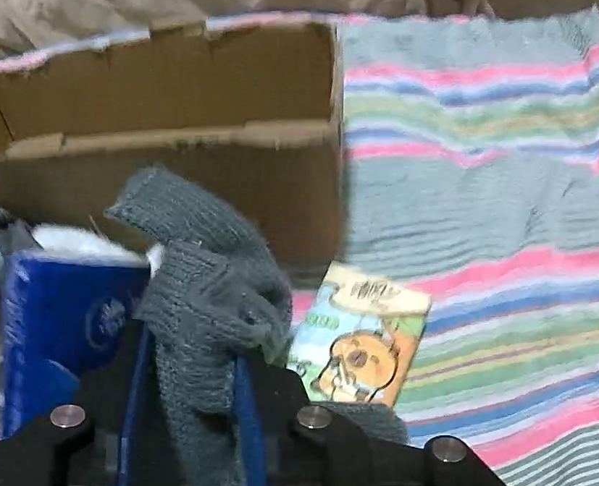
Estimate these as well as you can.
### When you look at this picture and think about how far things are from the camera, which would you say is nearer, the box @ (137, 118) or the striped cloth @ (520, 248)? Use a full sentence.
In the depth comparison of the box @ (137, 118) and the striped cloth @ (520, 248), the closer one is the striped cloth.

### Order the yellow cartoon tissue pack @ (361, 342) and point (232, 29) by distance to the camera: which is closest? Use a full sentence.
From the camera's viewpoint, the closer of the yellow cartoon tissue pack @ (361, 342) and point (232, 29) is the yellow cartoon tissue pack @ (361, 342).

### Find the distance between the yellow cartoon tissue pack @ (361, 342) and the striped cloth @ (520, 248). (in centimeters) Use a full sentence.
The straight-line distance between the yellow cartoon tissue pack @ (361, 342) and the striped cloth @ (520, 248) is 10.4 cm.

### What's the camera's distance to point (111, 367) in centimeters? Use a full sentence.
Relative to the camera, point (111, 367) sits at a depth of 8.6 cm.

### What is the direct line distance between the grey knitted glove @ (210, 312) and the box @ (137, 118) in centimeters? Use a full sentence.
The segment joining the grey knitted glove @ (210, 312) and the box @ (137, 118) has a length of 21.8 cm.

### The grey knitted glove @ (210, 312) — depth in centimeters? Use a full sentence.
In this image, the depth of the grey knitted glove @ (210, 312) is roughly 10.3 cm.

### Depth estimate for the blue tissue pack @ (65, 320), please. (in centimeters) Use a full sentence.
The distance between the lens and the blue tissue pack @ (65, 320) is 12.4 cm.

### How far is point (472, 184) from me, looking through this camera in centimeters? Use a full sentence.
The z-distance from the camera to point (472, 184) is 23.7 cm.

